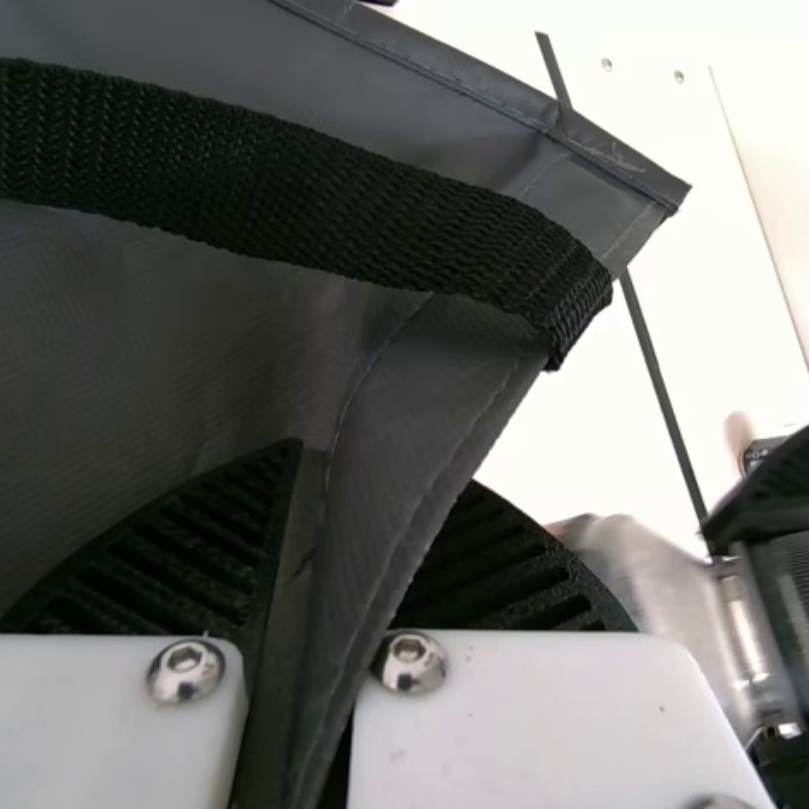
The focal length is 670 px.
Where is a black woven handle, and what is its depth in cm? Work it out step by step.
Position in the image: (232, 180)
Edges: (209, 244), (241, 107)
Span in pixels = √((241 - 209)² + (244 - 107)²) = 141 px
Actual span ≈ 2.8 cm
Distance = focal length × actual span / span in pixels = 670 × 2.8 / 141 = 13.3 cm
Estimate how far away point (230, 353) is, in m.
0.17
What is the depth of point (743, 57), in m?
0.71
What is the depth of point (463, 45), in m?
0.48
